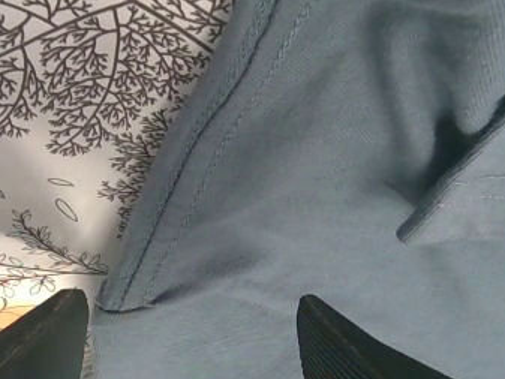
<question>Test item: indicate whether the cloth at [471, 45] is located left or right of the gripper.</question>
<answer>Right.</answer>
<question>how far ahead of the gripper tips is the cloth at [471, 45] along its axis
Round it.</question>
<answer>1 centimeter.</answer>
